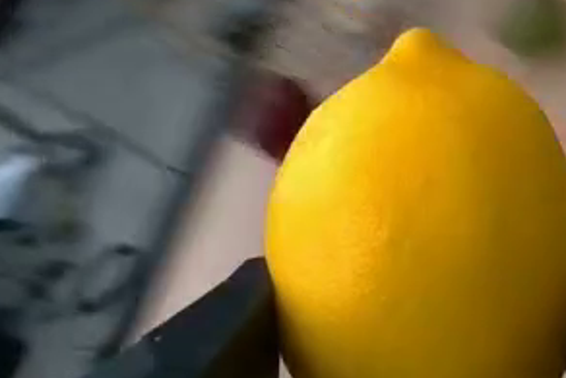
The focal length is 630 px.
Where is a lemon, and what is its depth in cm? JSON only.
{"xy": [423, 200], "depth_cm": 8.1}
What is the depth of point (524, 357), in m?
0.09
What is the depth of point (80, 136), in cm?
307.1
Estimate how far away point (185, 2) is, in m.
3.26
